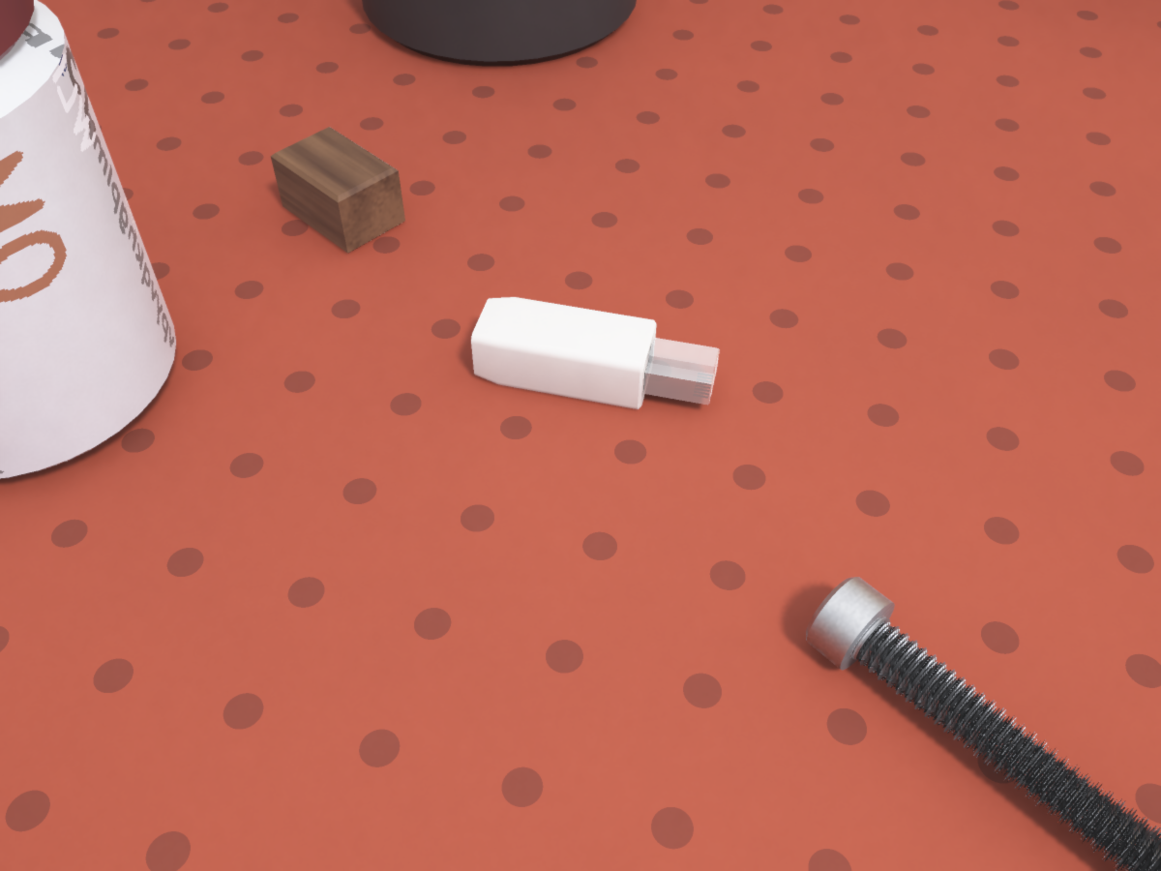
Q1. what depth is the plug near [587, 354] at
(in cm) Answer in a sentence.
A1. It's roughly 23.2 cm from the lens.

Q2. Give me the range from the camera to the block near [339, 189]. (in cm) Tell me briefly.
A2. 26.6 cm.

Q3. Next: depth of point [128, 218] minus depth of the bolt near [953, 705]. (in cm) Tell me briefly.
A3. Roughly 3.7 cm farther from the camera.

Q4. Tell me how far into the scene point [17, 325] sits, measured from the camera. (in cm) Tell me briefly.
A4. 19.7 cm.

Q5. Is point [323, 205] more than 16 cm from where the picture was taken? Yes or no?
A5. Yes.

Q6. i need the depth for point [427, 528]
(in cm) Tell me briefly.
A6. Somewhere near 21.8 cm.

